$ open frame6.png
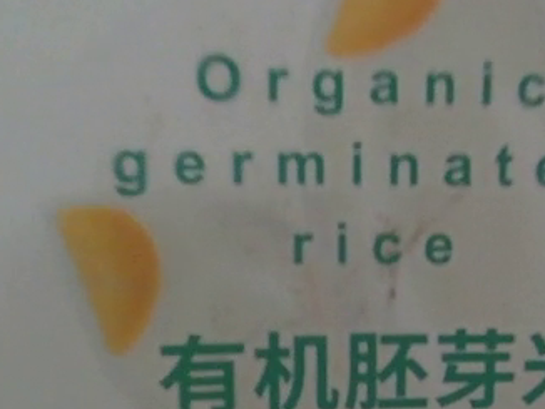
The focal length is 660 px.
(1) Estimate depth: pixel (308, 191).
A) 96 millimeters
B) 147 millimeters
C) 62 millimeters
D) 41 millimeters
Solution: A) 96 millimeters
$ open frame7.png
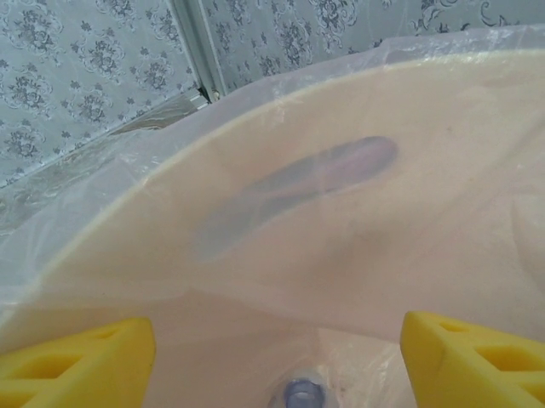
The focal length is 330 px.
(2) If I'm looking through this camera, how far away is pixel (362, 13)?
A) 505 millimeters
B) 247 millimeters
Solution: B) 247 millimeters
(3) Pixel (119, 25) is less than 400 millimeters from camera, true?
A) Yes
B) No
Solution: B) No
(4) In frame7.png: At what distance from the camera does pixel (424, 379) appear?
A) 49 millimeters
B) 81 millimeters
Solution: B) 81 millimeters
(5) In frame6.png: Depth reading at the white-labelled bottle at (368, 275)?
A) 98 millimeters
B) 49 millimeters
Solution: A) 98 millimeters
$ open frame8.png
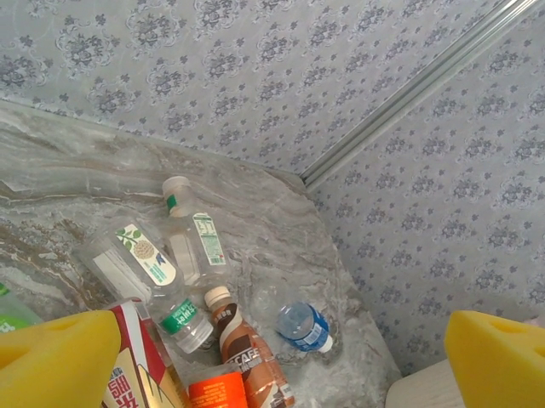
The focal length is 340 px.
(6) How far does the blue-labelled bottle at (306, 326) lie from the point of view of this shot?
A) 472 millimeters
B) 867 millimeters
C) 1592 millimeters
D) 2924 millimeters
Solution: A) 472 millimeters
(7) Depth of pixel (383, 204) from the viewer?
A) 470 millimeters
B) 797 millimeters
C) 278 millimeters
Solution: B) 797 millimeters
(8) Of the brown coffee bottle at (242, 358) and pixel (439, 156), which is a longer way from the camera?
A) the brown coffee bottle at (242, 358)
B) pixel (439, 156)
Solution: B) pixel (439, 156)
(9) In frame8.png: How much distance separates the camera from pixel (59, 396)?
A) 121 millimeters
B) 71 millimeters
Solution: B) 71 millimeters
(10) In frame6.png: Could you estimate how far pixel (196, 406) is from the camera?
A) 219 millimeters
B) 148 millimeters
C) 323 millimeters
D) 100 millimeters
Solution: D) 100 millimeters
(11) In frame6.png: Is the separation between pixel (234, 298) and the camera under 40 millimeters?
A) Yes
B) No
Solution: B) No
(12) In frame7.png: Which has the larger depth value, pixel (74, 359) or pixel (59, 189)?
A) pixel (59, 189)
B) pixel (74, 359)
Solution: A) pixel (59, 189)
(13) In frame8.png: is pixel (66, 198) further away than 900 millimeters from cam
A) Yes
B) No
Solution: B) No
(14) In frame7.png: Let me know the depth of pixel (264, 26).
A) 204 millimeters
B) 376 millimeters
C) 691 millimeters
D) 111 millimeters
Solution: B) 376 millimeters
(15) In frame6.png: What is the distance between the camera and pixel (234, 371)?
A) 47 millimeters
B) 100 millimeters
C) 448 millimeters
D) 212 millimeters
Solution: B) 100 millimeters
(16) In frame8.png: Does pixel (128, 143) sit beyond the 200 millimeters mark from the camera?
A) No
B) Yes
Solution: B) Yes
